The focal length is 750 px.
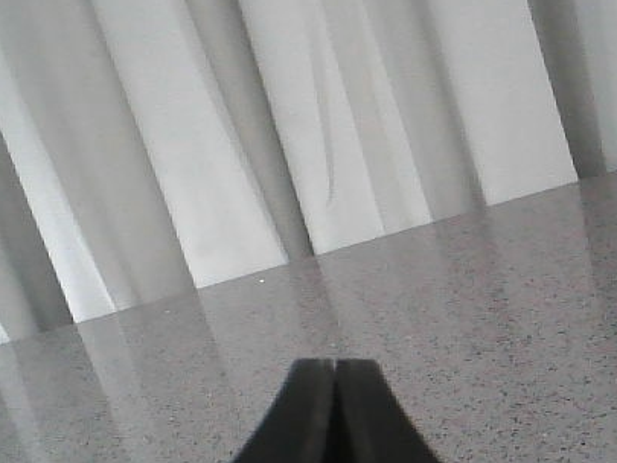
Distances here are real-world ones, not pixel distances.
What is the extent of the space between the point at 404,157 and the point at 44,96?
36.3 centimetres

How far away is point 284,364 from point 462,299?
0.452ft

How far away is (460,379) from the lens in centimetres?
42.7

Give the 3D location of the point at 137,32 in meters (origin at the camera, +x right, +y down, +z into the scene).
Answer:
(-0.165, -0.192, 0.735)

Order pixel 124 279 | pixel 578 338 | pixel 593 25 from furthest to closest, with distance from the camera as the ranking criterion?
1. pixel 124 279
2. pixel 593 25
3. pixel 578 338

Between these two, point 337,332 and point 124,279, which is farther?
point 124,279

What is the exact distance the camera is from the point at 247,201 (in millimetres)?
773

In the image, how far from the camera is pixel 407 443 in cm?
8.7

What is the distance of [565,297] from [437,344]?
0.303 ft

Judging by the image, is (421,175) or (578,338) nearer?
(578,338)

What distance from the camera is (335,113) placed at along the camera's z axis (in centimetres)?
73.5

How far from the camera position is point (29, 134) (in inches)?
29.97

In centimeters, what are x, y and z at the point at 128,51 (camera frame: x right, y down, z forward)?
(-17.5, -17.6, 74.2)

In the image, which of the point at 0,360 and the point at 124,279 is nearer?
the point at 0,360

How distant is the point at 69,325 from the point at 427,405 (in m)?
0.54

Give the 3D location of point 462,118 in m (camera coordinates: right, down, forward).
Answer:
(0.154, -0.113, 0.745)

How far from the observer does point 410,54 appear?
2.414ft

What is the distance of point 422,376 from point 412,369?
0.01 m

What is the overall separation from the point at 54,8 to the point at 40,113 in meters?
0.10

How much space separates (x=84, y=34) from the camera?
749 millimetres

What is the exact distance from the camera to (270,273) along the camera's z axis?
769mm

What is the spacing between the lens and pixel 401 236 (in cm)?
74.9

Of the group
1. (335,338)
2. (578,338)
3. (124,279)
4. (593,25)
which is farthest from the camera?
(124,279)
